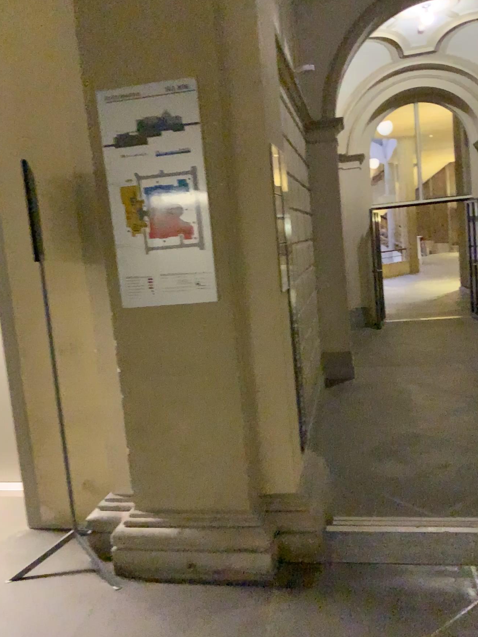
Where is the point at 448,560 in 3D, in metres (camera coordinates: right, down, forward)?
(0.89, 1.02, 2.48)

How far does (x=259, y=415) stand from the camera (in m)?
2.56

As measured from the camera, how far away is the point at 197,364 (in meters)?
2.49

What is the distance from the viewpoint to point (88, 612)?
7.72 ft

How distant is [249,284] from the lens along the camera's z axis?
2.52 m

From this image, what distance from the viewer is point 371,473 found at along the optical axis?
14.3 feet

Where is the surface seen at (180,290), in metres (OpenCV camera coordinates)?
(-0.24, -0.12, 2.44)

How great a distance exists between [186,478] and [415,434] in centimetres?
298

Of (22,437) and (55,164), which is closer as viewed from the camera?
(55,164)

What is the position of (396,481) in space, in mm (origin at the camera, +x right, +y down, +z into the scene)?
(1123, 1159, 4169)

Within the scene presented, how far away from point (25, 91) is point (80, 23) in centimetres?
56

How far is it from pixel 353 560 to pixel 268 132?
190 cm

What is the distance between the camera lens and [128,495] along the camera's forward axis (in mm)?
2747

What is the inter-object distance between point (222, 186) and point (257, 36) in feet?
2.18

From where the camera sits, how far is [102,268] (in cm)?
285

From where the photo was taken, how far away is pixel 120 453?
2821 millimetres

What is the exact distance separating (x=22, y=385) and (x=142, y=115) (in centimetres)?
153

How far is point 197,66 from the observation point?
7.48 ft

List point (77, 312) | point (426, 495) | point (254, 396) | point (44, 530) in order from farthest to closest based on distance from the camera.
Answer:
point (426, 495)
point (44, 530)
point (77, 312)
point (254, 396)

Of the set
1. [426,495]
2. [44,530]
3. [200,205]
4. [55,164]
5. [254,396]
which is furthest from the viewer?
[426,495]

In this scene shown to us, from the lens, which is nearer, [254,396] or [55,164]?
[254,396]

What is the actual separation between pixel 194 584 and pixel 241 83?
212 cm

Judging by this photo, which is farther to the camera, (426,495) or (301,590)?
(426,495)
